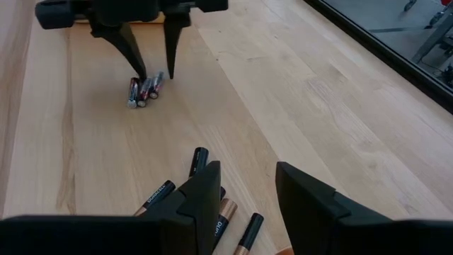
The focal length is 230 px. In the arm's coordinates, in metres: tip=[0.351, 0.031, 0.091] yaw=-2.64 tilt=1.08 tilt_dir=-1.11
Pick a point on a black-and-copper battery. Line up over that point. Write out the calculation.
Black-and-copper battery: pixel (248, 240)
Spot straight below the gripper: (231, 234)
Error right in the picture ~ 0.013 m
Error up in the picture ~ -0.006 m
Picture right, in the arm's axes = (cos(yaw), sin(yaw)) = (cos(-2.64), sin(-2.64)) = (-0.877, -0.481)
Picture up, in the arm's axes = (-sin(yaw), cos(yaw)) = (0.481, -0.877)
Move = error right * picture right + error up * picture up = 0.013 * (-0.877, -0.481) + (-0.006) * (0.481, -0.877) = (-0.014, -0.001) m
Goal = tip + move = (0.351, 0.031) + (-0.014, -0.001) = (0.337, 0.030) m
Length of the move = sqrt((-0.014)**2 + (-0.001)**2) = 0.014 m
Lined up before moving (within 0.02 m)? 0.014 < 0.02, so yes
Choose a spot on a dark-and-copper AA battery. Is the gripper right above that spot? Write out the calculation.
Dark-and-copper AA battery: pixel (228, 206)
Spot straight below the gripper: (231, 234)
Error right in the picture ~ -0.003 m
Error up in the picture ~ 0.020 m
Picture right, in the arm's axes = (cos(yaw), sin(yaw)) = (cos(-2.64), sin(-2.64)) = (-0.877, -0.481)
Picture up, in the arm's axes = (-sin(yaw), cos(yaw)) = (0.481, -0.877)
Move = error right * picture right + error up * picture up = -0.003 * (-0.877, -0.481) + 0.020 * (0.481, -0.877) = (0.012, -0.016) m
Goal = tip + move = (0.351, 0.031) + (0.012, -0.016) = (0.363, 0.015) m
Length of the move = sqrt(0.012**2 + (-0.016)**2) = 0.02000 m
Lined up (within 0.02 m)? 0.02000 >= 0.02, so no
